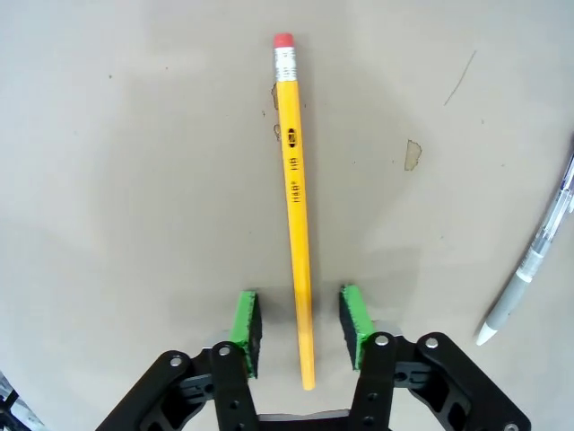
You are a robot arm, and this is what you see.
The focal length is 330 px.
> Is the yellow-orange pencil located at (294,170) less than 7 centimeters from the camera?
no
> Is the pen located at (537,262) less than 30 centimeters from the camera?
yes
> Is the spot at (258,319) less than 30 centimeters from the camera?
yes
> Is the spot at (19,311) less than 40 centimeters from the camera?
yes
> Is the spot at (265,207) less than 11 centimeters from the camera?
no
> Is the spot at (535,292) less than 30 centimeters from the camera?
yes
